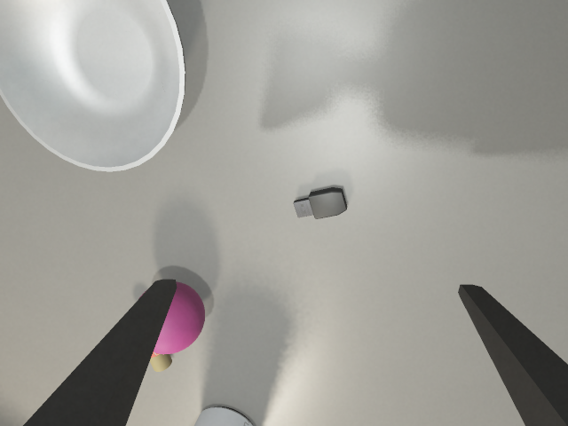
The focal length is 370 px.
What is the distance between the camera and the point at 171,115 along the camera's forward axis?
0.757ft

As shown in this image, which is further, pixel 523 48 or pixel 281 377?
pixel 281 377

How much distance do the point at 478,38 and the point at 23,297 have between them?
45.5 centimetres

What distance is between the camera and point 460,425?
1.022 ft

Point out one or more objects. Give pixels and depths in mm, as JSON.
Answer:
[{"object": "bowl", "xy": [93, 77], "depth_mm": 256}, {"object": "USB stick", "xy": [321, 203], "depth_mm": 248}, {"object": "ball", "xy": [181, 321], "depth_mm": 278}]

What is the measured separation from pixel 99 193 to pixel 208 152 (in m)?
0.108

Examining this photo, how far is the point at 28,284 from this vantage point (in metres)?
0.374

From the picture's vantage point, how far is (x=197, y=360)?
36.0cm

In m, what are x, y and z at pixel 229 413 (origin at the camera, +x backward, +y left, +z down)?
(-0.368, 0.054, 0.198)

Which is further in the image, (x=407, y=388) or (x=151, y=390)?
(x=151, y=390)

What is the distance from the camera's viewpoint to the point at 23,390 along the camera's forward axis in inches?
18.30

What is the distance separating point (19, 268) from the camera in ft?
1.206

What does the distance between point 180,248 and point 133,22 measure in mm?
166

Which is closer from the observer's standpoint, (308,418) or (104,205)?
(104,205)

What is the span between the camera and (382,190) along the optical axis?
24.3cm

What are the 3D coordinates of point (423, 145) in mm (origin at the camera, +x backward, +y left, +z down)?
(-225, -84, -41)

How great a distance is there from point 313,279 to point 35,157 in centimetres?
24.6

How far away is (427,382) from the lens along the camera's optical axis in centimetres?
30.1
